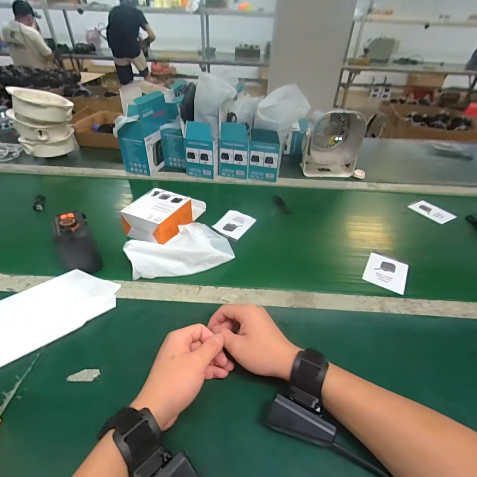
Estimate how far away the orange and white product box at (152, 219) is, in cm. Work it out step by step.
Endpoints: (120, 215), (192, 215)
True size ≈ 15.3 cm
Size in the image = 192 − 120 = 72 px
Focal length ≈ 280 px
Depth = focal length × true size / size in the image = 280 × 15.3 / 72 = 59.5 cm
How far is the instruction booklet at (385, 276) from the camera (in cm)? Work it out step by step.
Endpoints: (366, 265), (406, 280)
True size ≈ 8.3 cm
Size in the image = √((406 − 366)² + (280 − 265)²) = 43 px
Depth = focal length × true size / size in the image = 280 × 8.3 / 43 = 54.0 cm
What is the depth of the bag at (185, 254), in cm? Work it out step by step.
Endpoints: (131, 266), (227, 239)
True size ≈ 18.5 cm
Size in the image = √((227 − 131)² + (266 − 239)²) = 100 px
Depth = focal length × true size / size in the image = 280 × 18.5 / 100 = 51.8 cm
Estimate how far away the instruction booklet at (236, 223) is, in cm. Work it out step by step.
Endpoints: (212, 226), (255, 220)
True size ≈ 10.3 cm
Size in the image = √((255 − 212)² + (226 − 220)²) = 43 px
Depth = focal length × true size / size in the image = 280 × 10.3 / 43 = 67.1 cm
